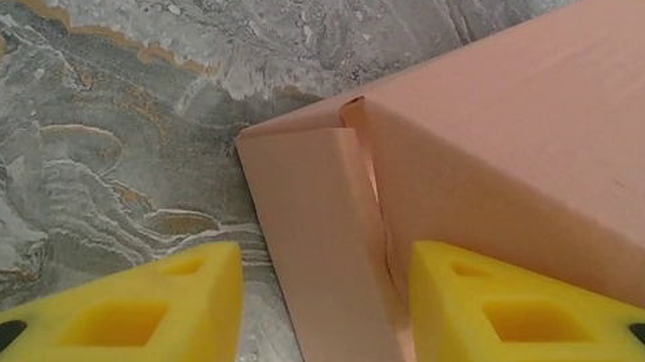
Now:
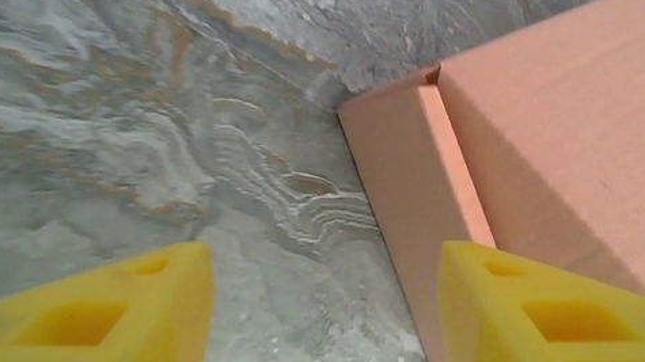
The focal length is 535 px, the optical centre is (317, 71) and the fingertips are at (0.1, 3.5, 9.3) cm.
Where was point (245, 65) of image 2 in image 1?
[88, 78]
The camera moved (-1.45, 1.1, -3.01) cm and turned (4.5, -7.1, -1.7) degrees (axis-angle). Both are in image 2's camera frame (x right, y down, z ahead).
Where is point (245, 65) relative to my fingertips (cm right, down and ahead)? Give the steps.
Same point in image 1: (88, 78)
Lens distortion: small
Corrected for the turn = (88, 78) rotated by (-4.5, 7.1, 1.7) degrees = (162, 113)
Disparity in x = 162 - 245 = -83 px
Pixels from centre = 162 - 317 = -155 px
Depth = (focal length × move right - pixels from centre × move ahead) / disparity = (535 × (-1.45) - (-155) × (-3.01)) / (-83) = (-775.75 - 466.55) / (-83) = -1242.3 / (-83) = 15.0 cm
Right of the camera = (x - centre x) × depth / focal length = (245 - 317) × 15.0 / 535 = -2.0 cm
Down from the camera = (y - centre y) × depth / focal length = (65 - 71) × 15.0 / 535 = -0.2 cm
Offset = (right, down, depth) - fingertips = (-2.0, -0.2, 15.0) - (0.1, 3.5, 9.3) = (-2.1, -3.7, 5.7) cm
If I closed now, would that point be between the fingertips? no
